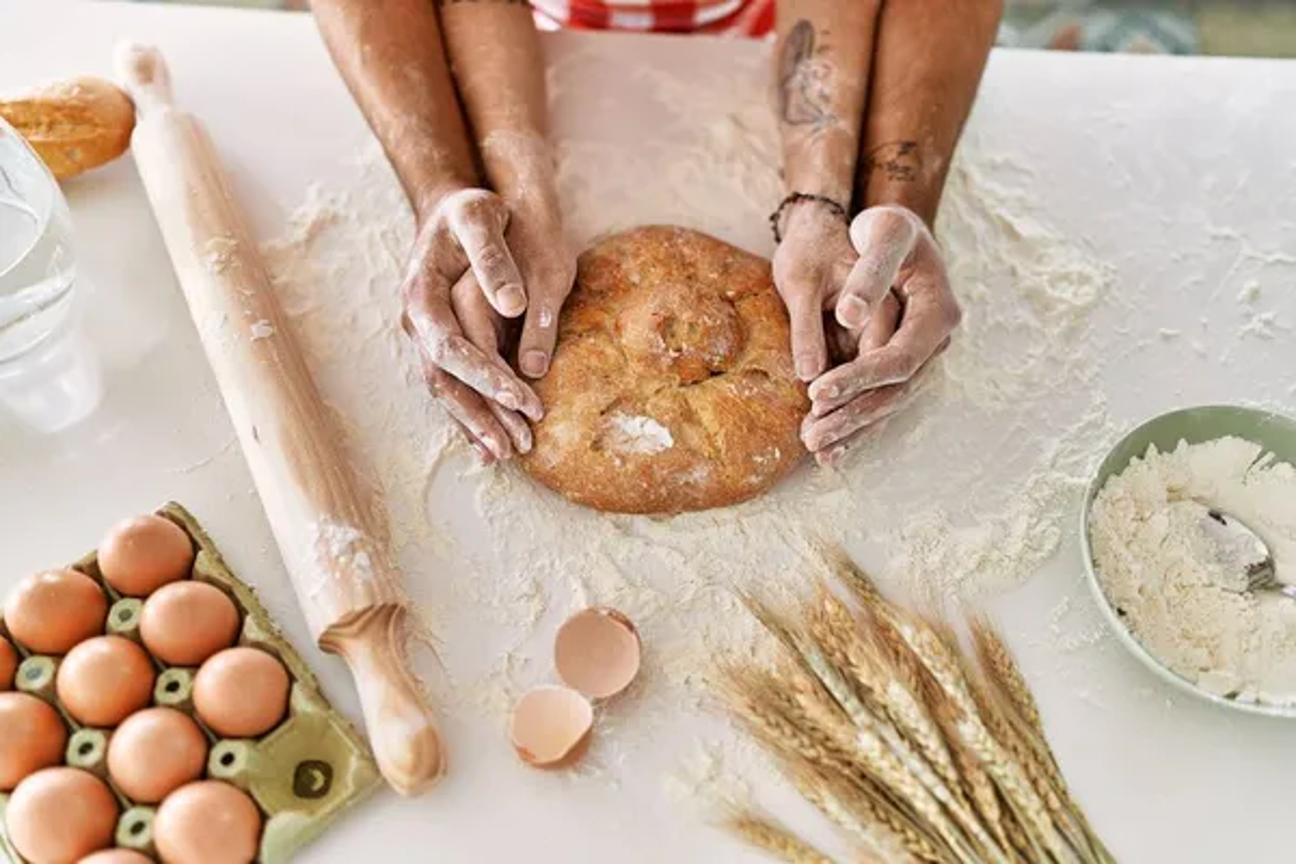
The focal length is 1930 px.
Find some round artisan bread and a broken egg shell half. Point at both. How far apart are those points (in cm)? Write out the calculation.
Round artisan bread: at (668, 379), depth ≈ 101.5 cm
Broken egg shell half: at (597, 653), depth ≈ 95.4 cm
Offset across the image ≈ 14.2 cm
Depth offset = 101.5 - 95.4 = 6.1 cm
Distance = sqrt(offset across the image^2 + depth offset^2) = sqrt(14.2^2 + 6.1^2) = 15.5 cm
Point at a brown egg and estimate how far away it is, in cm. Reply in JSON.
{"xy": [104, 681], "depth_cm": 90.4}
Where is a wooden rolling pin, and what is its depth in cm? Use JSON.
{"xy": [286, 428], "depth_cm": 98.5}
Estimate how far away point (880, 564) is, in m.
1.00
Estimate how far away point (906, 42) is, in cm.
113.2
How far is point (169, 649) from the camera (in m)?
0.92
